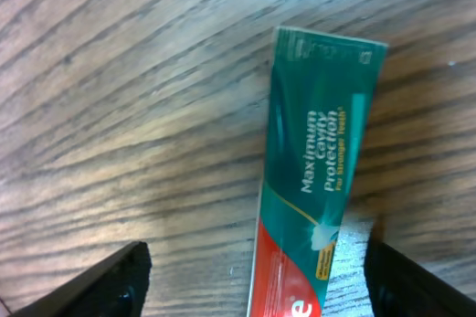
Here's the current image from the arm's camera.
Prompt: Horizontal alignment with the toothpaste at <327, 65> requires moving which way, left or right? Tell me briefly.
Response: Hmm, right.

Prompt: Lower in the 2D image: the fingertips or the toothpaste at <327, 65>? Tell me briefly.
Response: In the 2D image, the fingertips appear lower than the toothpaste at <327, 65>.

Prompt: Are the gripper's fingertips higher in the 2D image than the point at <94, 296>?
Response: Yes.

